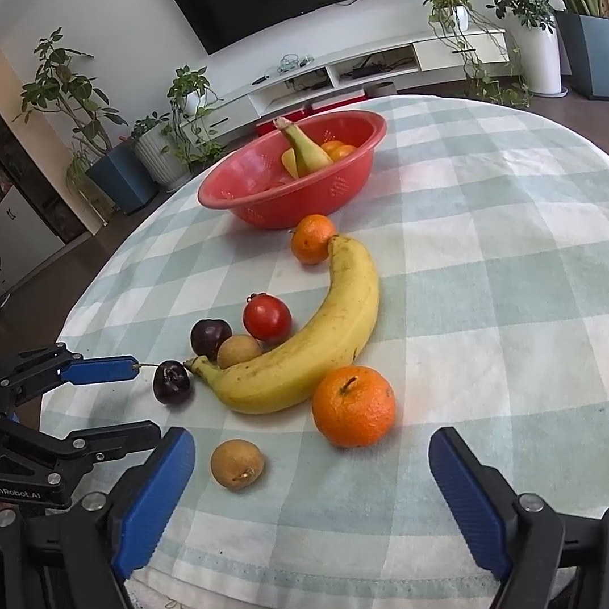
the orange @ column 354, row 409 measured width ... 1.5 in
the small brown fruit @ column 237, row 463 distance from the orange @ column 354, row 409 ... 2.5 in
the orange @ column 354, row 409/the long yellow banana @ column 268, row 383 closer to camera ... the orange
